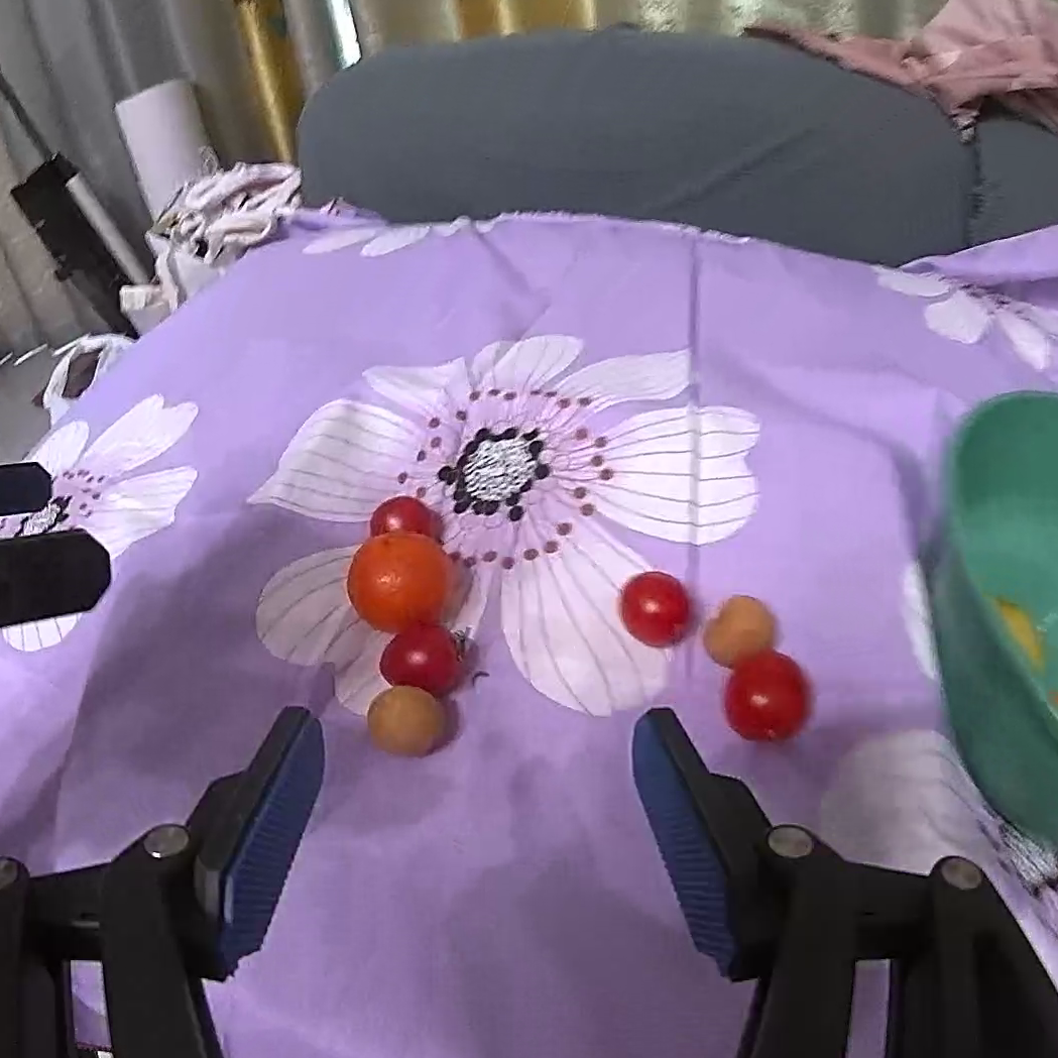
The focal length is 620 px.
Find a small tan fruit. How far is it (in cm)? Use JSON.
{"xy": [404, 718], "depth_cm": 20.2}
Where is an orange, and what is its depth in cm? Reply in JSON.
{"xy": [399, 582], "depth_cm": 23.0}
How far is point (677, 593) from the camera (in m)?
0.220
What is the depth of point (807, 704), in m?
0.182
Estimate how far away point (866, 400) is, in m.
0.292
